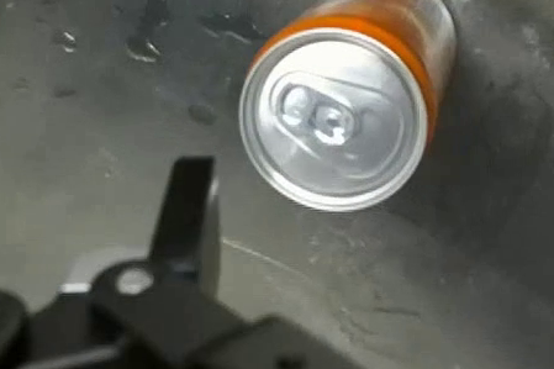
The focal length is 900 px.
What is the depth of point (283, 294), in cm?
39.3
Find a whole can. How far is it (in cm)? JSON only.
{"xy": [346, 82], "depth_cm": 24.8}
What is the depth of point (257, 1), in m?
0.36
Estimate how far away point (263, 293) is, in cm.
39.5
